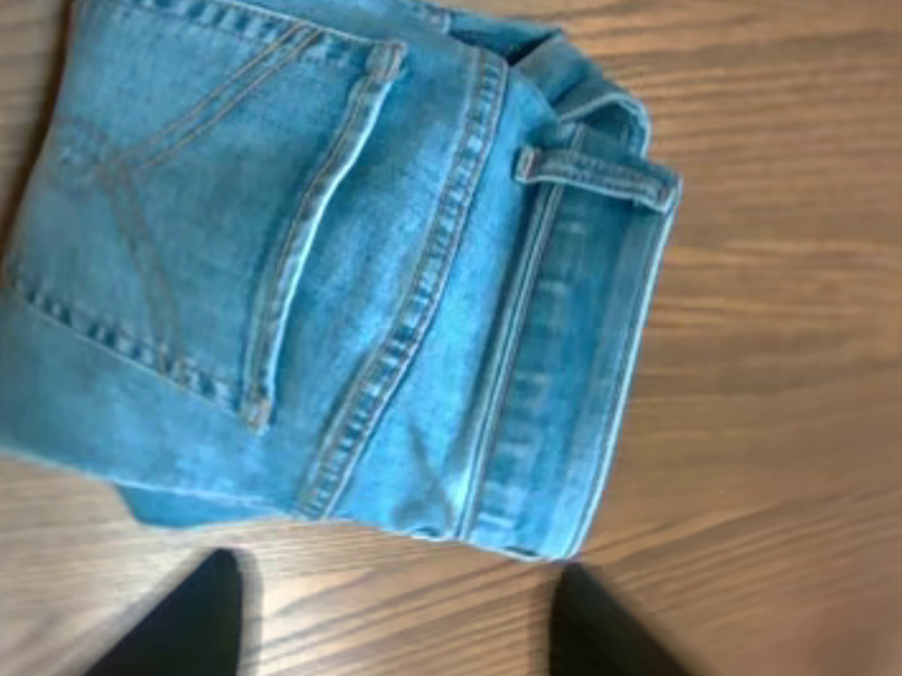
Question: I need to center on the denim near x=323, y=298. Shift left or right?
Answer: left

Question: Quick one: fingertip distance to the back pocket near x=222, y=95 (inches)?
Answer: roughly 8in

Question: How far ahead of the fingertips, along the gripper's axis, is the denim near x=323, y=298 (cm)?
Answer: roughly 16cm

